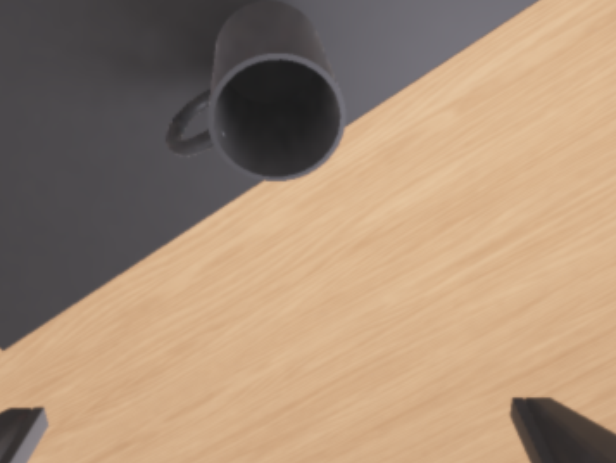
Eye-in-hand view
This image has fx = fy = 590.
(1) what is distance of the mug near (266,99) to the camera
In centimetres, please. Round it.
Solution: 42
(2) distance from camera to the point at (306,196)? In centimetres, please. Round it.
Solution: 146
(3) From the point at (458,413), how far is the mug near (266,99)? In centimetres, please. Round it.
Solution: 180
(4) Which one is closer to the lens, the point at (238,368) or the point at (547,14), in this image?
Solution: point at (547,14)
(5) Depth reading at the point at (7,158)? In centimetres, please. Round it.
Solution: 43
